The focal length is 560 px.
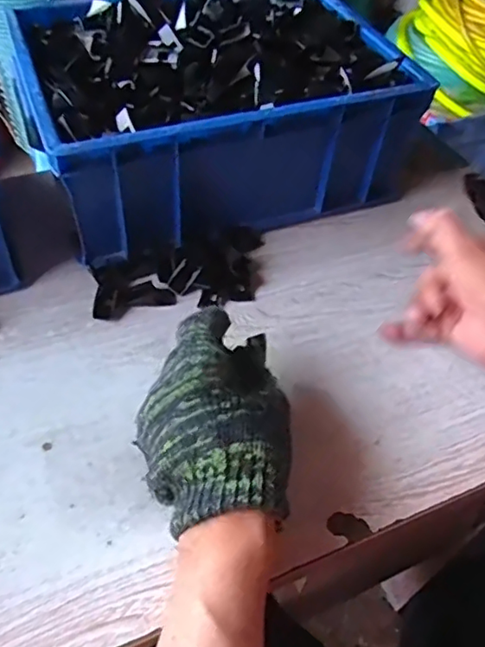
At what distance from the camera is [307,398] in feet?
1.397

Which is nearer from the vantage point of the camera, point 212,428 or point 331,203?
point 212,428

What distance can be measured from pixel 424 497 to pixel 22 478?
0.884ft

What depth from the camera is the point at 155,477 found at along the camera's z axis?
33.1cm

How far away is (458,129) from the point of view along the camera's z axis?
83.3cm

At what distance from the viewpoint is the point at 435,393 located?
1.438ft

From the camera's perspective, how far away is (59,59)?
0.510m

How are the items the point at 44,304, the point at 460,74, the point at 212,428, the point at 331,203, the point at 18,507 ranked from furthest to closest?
the point at 460,74, the point at 331,203, the point at 44,304, the point at 18,507, the point at 212,428

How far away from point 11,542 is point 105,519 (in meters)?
0.058

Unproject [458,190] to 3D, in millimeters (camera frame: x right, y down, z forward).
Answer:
(227, -139, 595)

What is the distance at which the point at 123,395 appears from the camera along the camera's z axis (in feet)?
1.370

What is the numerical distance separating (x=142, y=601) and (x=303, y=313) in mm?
256

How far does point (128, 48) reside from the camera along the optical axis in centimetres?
51.8

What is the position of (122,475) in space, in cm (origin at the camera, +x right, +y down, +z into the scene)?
(-8.1, 10.3, 37.8)

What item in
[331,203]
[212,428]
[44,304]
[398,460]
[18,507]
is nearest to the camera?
[212,428]

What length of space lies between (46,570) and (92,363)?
154mm

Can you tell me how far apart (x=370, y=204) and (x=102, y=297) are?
0.283m

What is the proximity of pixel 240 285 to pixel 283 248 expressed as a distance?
66 millimetres

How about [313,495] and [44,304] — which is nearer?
[313,495]

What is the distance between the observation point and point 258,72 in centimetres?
49.5

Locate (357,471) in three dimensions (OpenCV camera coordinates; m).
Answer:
(0.080, 0.103, 0.393)

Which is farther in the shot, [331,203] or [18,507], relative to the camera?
[331,203]

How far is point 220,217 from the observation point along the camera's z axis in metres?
0.498
